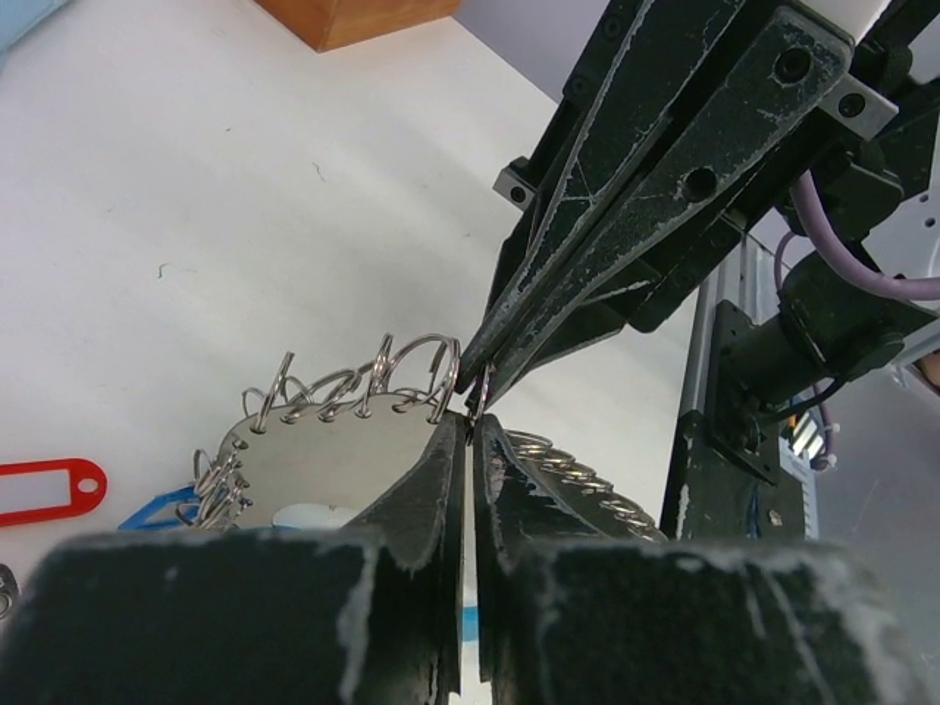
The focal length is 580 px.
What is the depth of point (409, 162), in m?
0.432
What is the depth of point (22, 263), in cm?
24.1
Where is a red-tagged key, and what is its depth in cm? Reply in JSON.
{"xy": [44, 491], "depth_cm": 19.9}
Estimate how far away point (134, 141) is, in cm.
30.8
